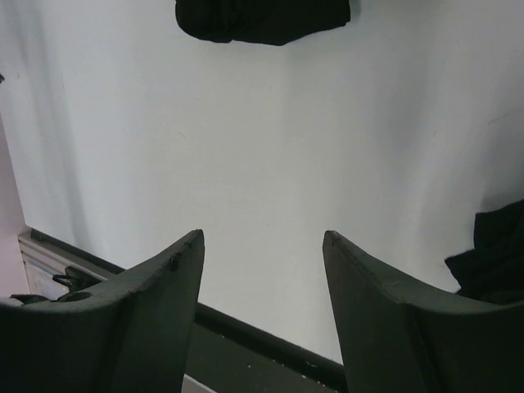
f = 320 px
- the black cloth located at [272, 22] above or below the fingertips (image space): above
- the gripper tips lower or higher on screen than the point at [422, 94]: lower
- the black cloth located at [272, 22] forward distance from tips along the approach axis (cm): 22.7
